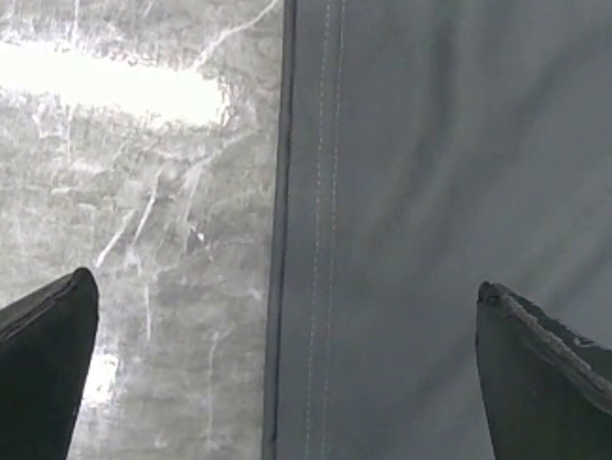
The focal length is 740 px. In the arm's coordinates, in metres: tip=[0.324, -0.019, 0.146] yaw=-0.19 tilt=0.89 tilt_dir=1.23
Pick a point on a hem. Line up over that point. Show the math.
Hem: pixel (307, 223)
Where the gripper would land: (235, 253)
Offset right in the image ~ 0.028 m
Offset up in the image ~ 0.012 m
Image right, in the arm's axes = (cos(yaw), sin(yaw)) = (cos(-0.19), sin(-0.19)) = (0.982, -0.189)
Image up, in the arm's axes = (-sin(yaw), cos(yaw)) = (0.189, 0.982)
Move = offset right * image right + offset up * image up = 0.028 * (0.982, -0.189) + 0.012 * (0.189, 0.982) = (0.030, 0.006) m
Target = tip + move = (0.324, -0.019) + (0.030, 0.006) = (0.354, -0.013) m
Distance to move = sqrt(0.030**2 + 0.006**2) = 0.031 m
Lined up to begin with (within 0.02 m)? 0.031 >= 0.02, so no
